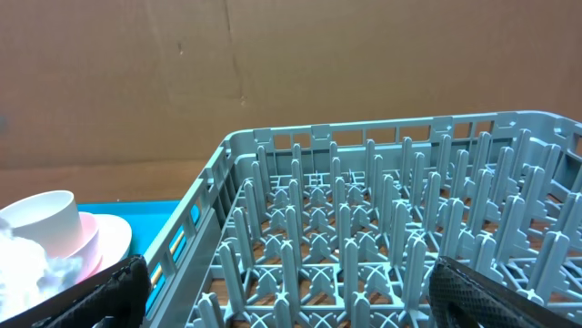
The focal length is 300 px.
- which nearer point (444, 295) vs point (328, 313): point (444, 295)
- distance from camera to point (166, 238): 25 centimetres
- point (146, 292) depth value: 9 centimetres
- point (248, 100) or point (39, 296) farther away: point (248, 100)
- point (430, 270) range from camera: 29 centimetres
